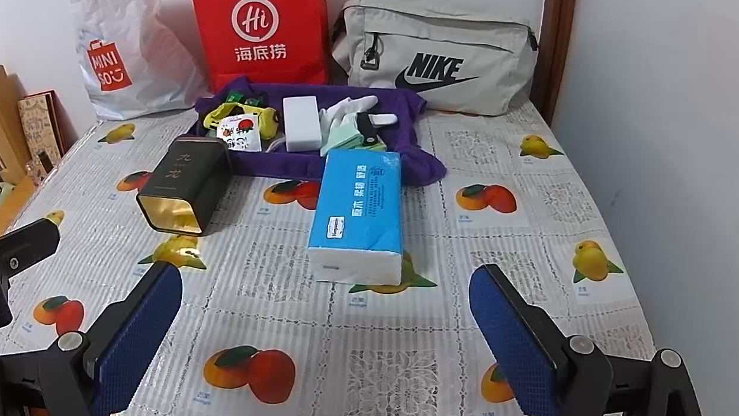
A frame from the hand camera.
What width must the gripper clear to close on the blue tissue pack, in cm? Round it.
9
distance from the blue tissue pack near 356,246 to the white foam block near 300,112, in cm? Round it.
26
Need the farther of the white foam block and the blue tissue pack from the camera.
white foam block
